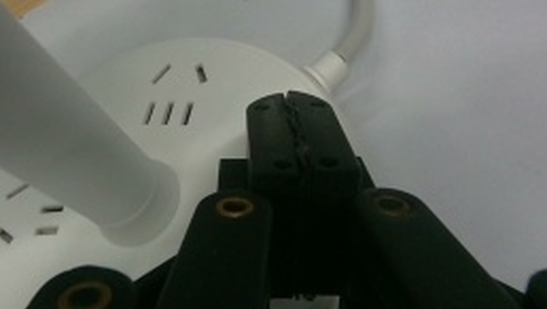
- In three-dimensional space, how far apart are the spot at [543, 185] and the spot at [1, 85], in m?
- 0.132 metres.
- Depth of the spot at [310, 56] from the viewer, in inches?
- 6.6 inches.
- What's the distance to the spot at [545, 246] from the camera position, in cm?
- 12.3 centimetres.
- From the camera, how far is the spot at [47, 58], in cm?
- 7.8 centimetres.
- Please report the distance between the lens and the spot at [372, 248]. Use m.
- 0.067 metres.
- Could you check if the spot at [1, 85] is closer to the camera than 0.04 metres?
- No.
